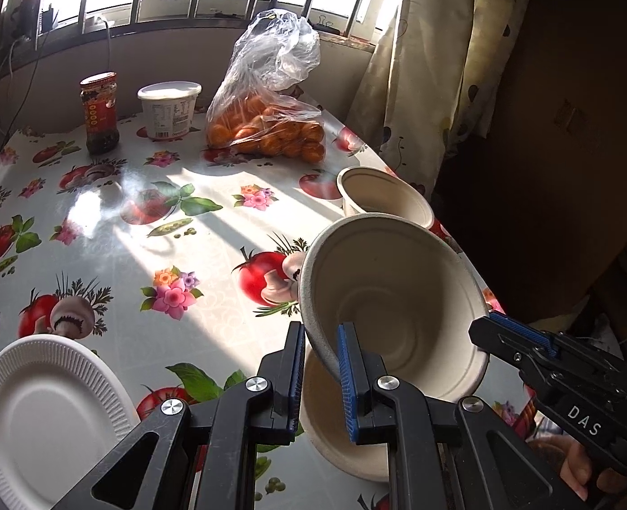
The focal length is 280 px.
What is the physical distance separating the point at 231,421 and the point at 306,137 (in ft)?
1.43

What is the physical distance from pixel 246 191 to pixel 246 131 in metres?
0.12

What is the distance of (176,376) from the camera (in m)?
0.18

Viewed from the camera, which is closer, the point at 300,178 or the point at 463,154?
the point at 300,178

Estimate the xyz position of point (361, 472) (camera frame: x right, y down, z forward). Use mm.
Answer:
(27, 124, 120)

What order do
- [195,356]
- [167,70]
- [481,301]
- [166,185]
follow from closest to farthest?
[481,301]
[195,356]
[166,185]
[167,70]

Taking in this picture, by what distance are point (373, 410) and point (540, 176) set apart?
1015mm

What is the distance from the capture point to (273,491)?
13.8cm

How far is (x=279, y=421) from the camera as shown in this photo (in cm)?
6.8

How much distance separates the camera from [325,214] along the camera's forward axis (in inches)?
14.10

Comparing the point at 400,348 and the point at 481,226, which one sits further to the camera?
the point at 481,226

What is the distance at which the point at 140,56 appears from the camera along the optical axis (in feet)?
1.36

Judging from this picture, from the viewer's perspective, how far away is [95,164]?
0.33 m

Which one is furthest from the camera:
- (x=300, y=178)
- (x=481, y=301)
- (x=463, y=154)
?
(x=463, y=154)

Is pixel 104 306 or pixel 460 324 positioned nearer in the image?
pixel 460 324

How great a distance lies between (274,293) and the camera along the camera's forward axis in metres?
0.26

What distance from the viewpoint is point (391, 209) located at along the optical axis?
0.38 meters

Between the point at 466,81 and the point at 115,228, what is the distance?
100.0 centimetres

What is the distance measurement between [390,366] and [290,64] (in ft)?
1.16

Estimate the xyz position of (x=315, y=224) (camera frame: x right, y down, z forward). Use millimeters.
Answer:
(2, -37, 338)

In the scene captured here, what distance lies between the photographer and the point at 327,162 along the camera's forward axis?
1.523 feet

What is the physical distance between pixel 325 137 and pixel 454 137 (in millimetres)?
622

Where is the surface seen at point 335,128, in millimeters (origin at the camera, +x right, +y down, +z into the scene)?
(43, -256, 518)
